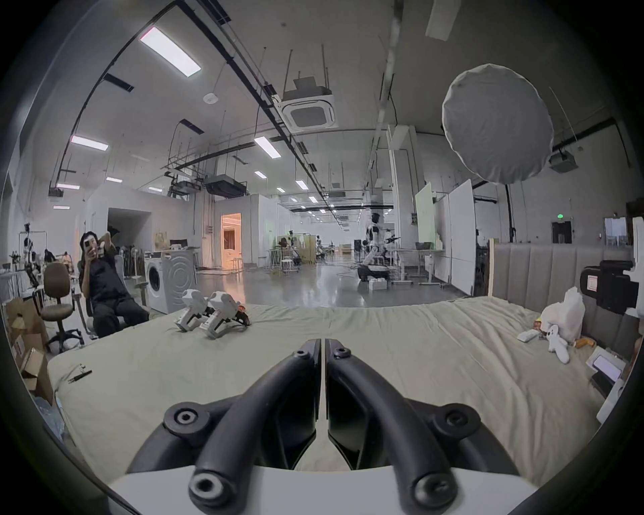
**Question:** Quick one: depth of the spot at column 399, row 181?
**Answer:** about 5.462m

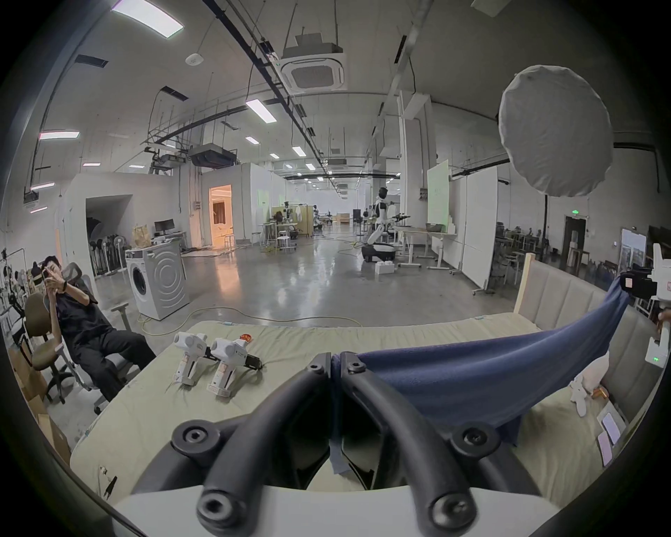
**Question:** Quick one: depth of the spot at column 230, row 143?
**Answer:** about 5.342m

